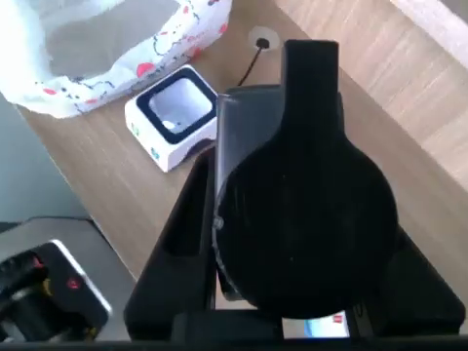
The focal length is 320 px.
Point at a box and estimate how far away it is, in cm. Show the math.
Location: (171, 110)
Opposite edges: (139, 142), (215, 92)
Apparent size = √((215 - 139)² + (142 - 92)²) = 91 px
Real size ≈ 12.1 cm
Distance from the camera = focal length · real size / apparent size = 320 · 12.1 / 91 = 42.5 cm
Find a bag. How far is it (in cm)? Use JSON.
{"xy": [80, 50], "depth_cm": 47.8}
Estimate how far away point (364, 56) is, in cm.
52.1
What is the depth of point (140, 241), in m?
0.393
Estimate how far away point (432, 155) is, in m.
0.517
